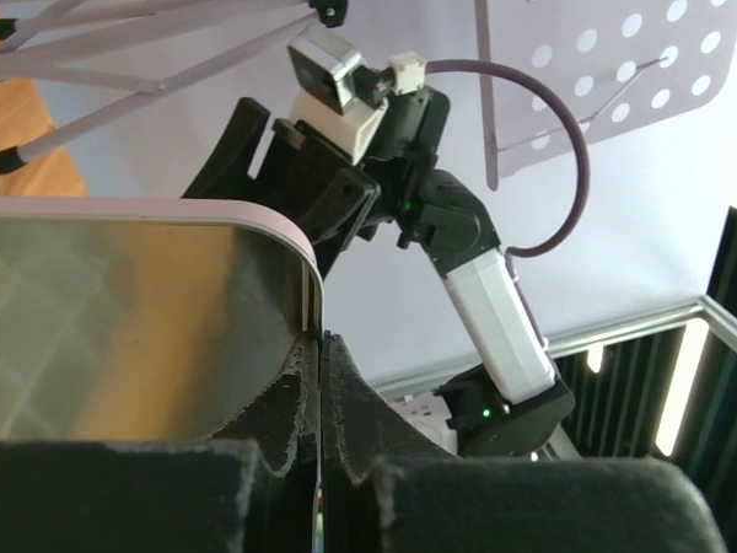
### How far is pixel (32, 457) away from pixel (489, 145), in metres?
Estimated: 0.512 m.

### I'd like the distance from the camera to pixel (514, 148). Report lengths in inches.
Depth: 20.0 in.

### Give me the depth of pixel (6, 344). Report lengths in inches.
5.8 in.

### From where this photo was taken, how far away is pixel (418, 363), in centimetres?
Approximately 95.9 cm.

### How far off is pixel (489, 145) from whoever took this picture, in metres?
Somewhere near 0.507 m.

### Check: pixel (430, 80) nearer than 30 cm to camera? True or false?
false

